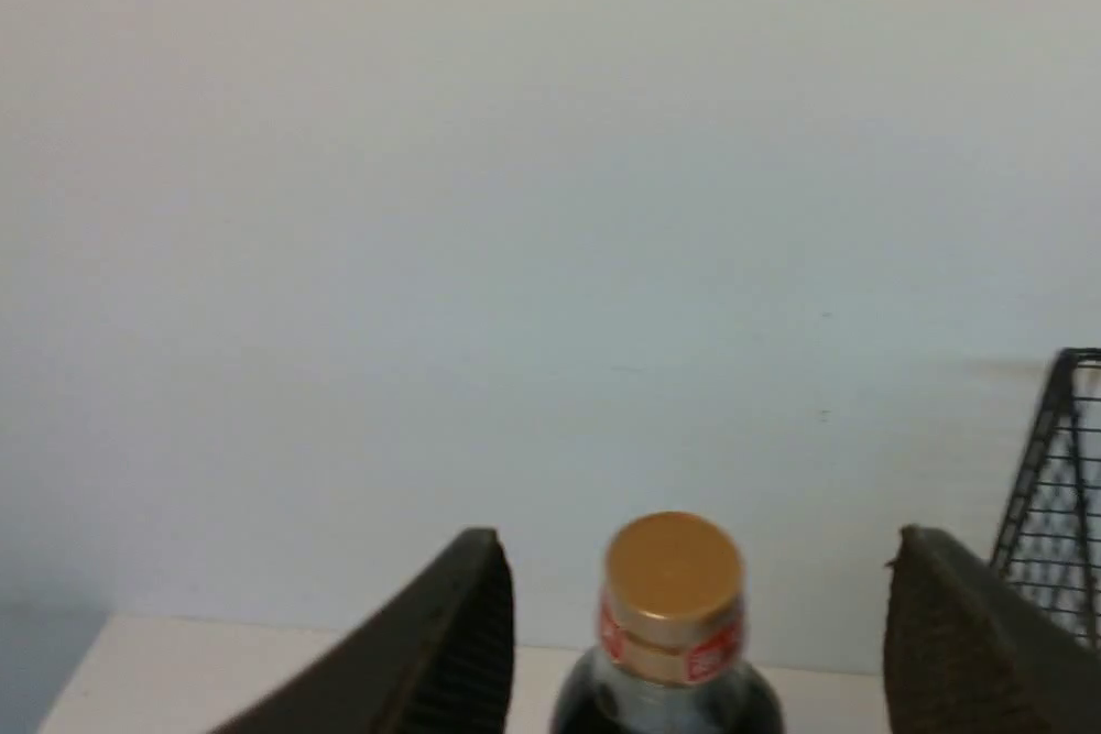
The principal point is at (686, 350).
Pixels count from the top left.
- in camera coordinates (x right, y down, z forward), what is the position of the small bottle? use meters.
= [-0.005, 0.073, 0.218]
